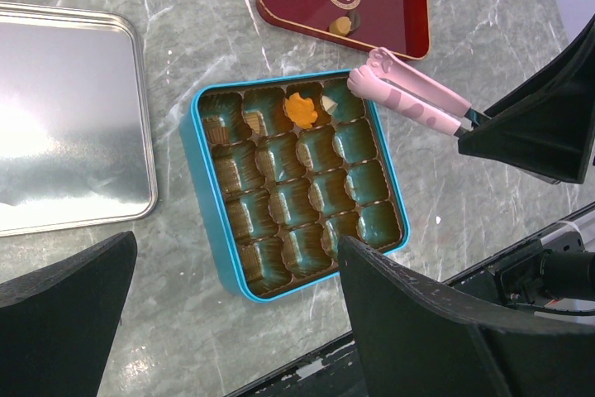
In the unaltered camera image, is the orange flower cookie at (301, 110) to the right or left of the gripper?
Right.
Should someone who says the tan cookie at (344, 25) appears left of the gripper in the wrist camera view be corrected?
Yes.
